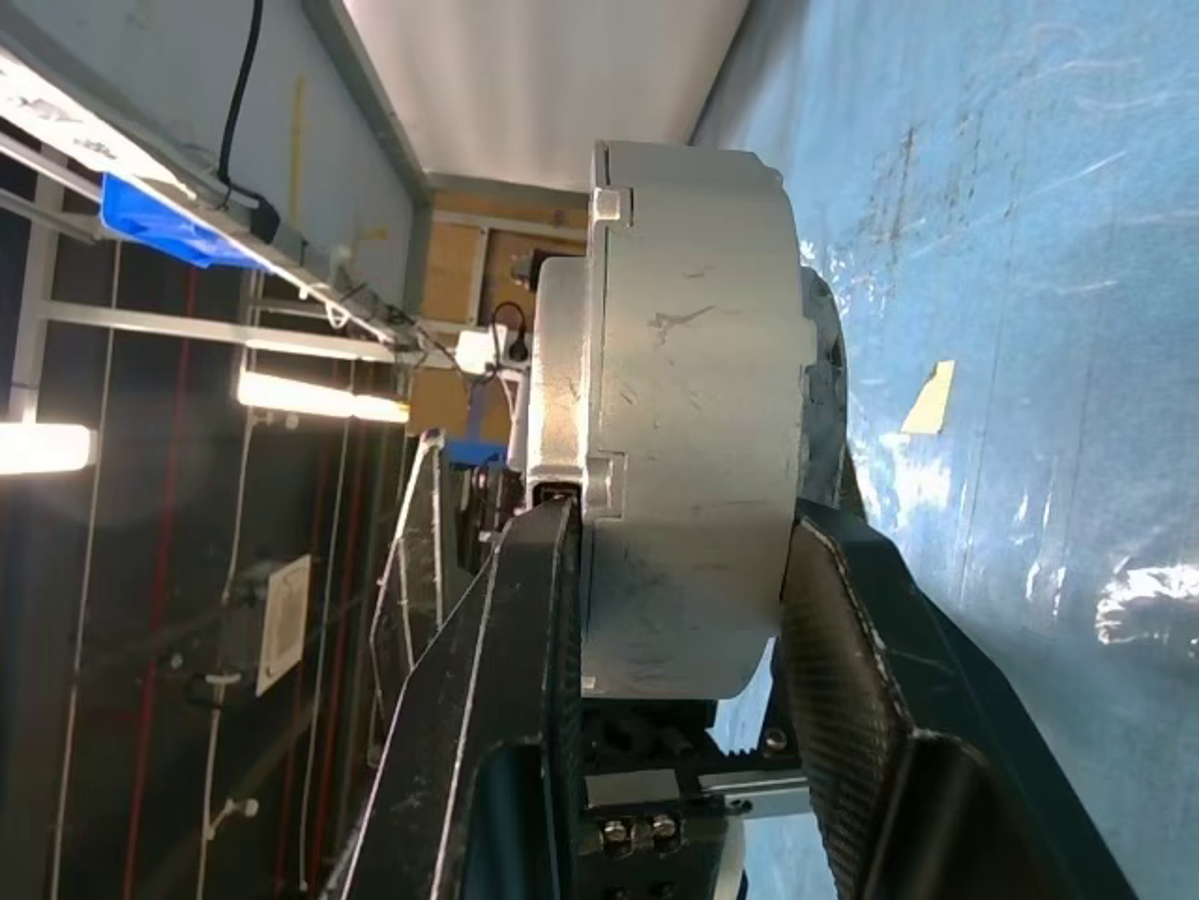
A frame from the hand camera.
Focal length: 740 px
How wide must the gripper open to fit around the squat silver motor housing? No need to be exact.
4 cm.

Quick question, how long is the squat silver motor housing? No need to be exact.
8 cm.

